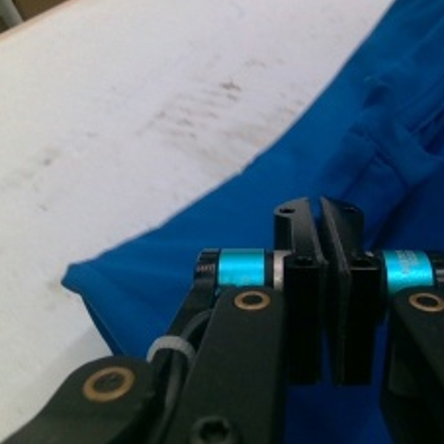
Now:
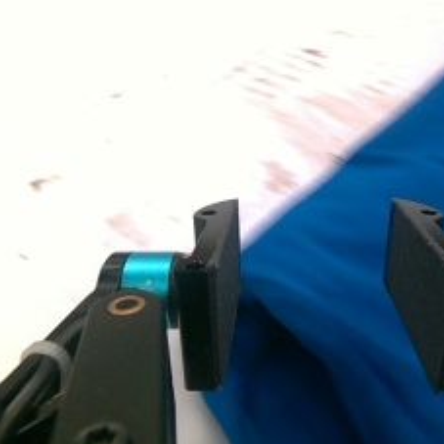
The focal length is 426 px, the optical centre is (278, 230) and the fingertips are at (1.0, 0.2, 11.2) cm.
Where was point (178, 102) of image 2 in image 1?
[107, 157]
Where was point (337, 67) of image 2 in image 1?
[253, 96]
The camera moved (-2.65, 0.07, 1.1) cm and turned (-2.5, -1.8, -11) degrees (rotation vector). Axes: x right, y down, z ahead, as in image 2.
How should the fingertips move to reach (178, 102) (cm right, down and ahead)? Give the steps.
In image 1: (107, 157)
Lens distortion: small
Without the rotation = (107, 157) rotated by (2.5, 1.8, 11) degrees = (139, 109)
Shift in x = 139 - 178 = -39 px
Pixels from centre = 139 - 278 = -139 px
Depth = (focal length * move right - pixels from centre * move ahead) / shift = (426 * (-2.65) - (-139) * 1.1) / (-39) = (-1128.9 - (-152.9)) / (-39) = -976 / (-39) = 25.0 cm
Right of the camera = (x - centre x) * depth / focal length = (178 - 278) * 25.0 / 426 = -5.9 cm
Down from the camera = (y - centre y) * depth / focal length = (102 - 230) * 25.0 / 426 = -7.5 cm
Offset = (right, down, depth) - fingertips = (-5.9, -7.5, 25.0) - (1.0, 0.2, 11.2) = (-6.9, -7.7, 13.8) cm
Between the fingers? no
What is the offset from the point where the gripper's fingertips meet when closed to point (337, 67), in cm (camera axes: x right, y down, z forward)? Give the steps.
In image 1: (253, 96)
Lens distortion: small
Without the rotation = (253, 96) rotated by (2.5, 1.8, 11) degrees = (294, 74)
Shift in x = 294 - 337 = -43 px
Pixels from centre = 294 - 278 = 16 px
Depth = (focal length * move right - pixels from centre * move ahead) / shift = (426 * (-2.65) - 16 * 1.1) / (-43) = (-1128.9 - 17.6) / (-43) = -1146.5 / (-43) = 26.7 cm
Right of the camera = (x - centre x) * depth / focal length = (337 - 278) * 26.7 / 426 = 3.7 cm
Down from the camera = (y - centre y) * depth / focal length = (67 - 230) * 26.7 / 426 = -10.2 cm
Offset = (right, down, depth) - fingertips = (3.7, -10.2, 26.7) - (1.0, 0.2, 11.2) = (2.7, -10.4, 15.5) cm
Between the fingers? no
